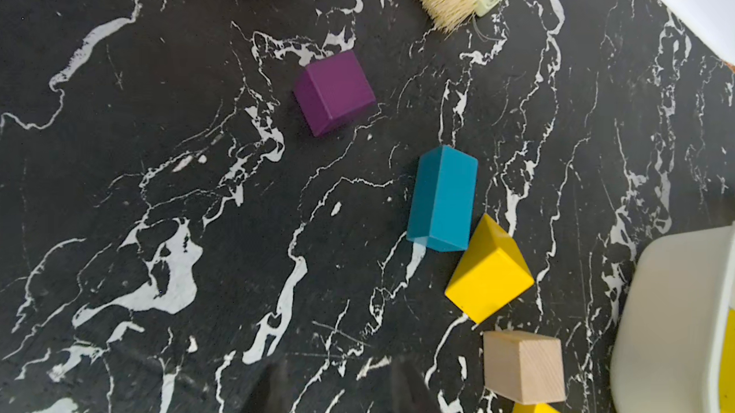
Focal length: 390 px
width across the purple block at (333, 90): 0.037 metres
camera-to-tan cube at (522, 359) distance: 0.200 metres
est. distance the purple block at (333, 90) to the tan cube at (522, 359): 0.162 metres
